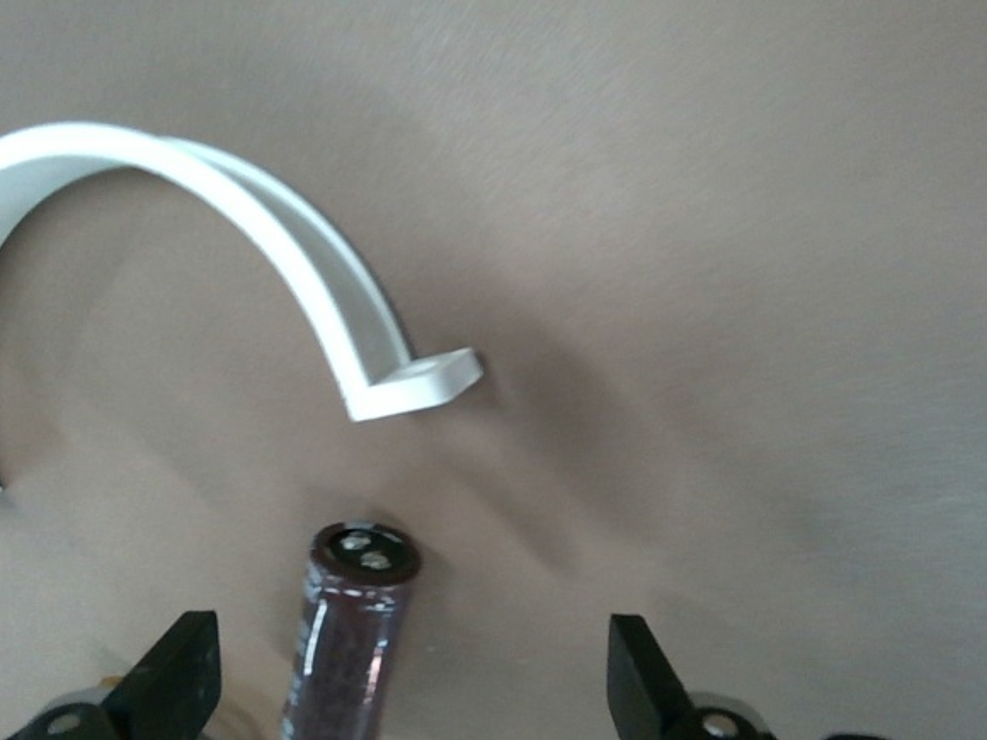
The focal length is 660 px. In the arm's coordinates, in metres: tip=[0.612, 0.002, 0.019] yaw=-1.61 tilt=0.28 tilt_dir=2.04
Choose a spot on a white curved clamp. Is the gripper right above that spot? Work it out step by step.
White curved clamp: pixel (424, 376)
Where the gripper would land: (440, 596)
Gap right in the image ≈ 0.005 m (measured in the arm's xy plane; from this camera angle, the point appears left of the landing spot)
Gap up in the image ≈ 0.069 m
Image right, in the arm's axes = (cos(yaw), sin(yaw)) = (cos(-1.61), sin(-1.61)) = (-0.039, -0.999)
Image up, in the arm's axes = (-sin(yaw), cos(yaw)) = (0.999, -0.039)
Move = gap right * image right + gap up * image up = 0.005 * (-0.039, -0.999) + 0.069 * (0.999, -0.039) = (0.069, -0.008) m
Target = tip + move = (0.612, 0.002) + (0.069, -0.008) = (0.681, -0.006) m
Distance to move = sqrt(0.069^2 + (-0.008)^2) = 0.069 m
Lined up (within 0.02 m)? 0.069 >= 0.02, so no
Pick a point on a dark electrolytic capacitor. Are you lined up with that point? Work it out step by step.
Dark electrolytic capacitor: pixel (351, 638)
Where the gripper would land: (440, 596)
Gap right in the image ≈ -0.017 m
Gap up in the image ≈ -0.001 m
Image right, in the arm's axes = (cos(yaw), sin(yaw)) = (cos(-1.61), sin(-1.61)) = (-0.039, -0.999)
Image up, in the arm's axes = (-sin(yaw), cos(yaw)) = (0.999, -0.039)
Move = gap right * image right + gap up * image up = -0.017 * (-0.039, -0.999) + (-0.001) * (0.999, -0.039) = (0.000, 0.017) m
Target = tip + move = (0.612, 0.002) + (0.000, 0.017) = (0.612, 0.019) m
Distance to move = sqrt(0.000^2 + 0.017^2) = 0.017 m
Lined up (within 0.02 m)? 0.017 < 0.02, so yes
